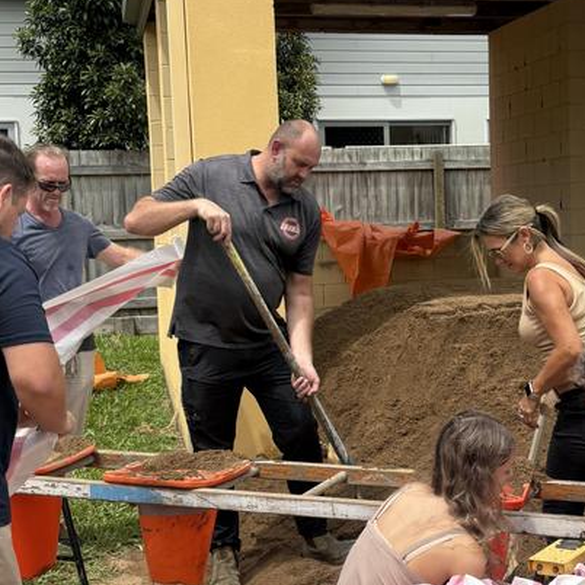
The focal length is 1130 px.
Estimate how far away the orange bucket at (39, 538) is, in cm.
431.6
